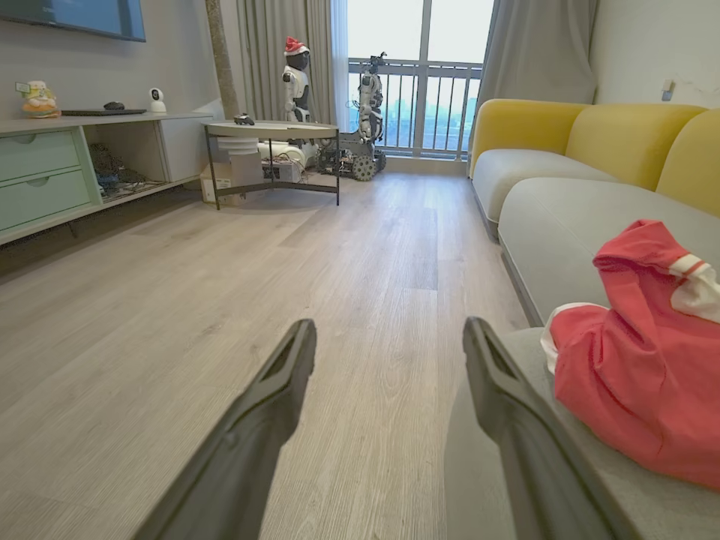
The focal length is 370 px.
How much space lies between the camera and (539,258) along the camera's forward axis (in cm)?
102.0

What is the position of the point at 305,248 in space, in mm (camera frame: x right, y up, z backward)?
(-244, 94, -1726)

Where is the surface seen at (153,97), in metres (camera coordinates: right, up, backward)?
(-1.242, 1.042, -2.330)

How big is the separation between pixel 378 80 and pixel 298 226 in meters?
1.822

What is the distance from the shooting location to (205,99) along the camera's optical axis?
9.451ft

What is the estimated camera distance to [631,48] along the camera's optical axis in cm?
229.4

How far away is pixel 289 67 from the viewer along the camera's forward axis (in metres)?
2.984

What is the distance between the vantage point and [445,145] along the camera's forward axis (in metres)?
3.733

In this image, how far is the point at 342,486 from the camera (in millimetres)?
662

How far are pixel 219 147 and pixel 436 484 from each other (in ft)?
6.992

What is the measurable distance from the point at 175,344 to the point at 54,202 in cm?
93.5

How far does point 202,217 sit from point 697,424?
7.241ft

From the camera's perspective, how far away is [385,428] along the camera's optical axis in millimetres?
776

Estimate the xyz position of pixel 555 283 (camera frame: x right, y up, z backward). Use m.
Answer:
(0.470, -0.033, -0.872)

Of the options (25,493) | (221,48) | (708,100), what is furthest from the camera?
(221,48)

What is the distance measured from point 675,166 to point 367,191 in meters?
1.854

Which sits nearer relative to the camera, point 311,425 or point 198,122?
point 311,425

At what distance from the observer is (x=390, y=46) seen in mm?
3516

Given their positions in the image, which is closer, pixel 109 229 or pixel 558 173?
pixel 558 173

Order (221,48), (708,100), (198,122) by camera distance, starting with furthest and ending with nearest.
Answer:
(221,48) → (198,122) → (708,100)

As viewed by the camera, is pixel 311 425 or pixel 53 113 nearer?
pixel 311 425

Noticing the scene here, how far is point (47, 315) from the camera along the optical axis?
1.198m

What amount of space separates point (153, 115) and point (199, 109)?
962mm
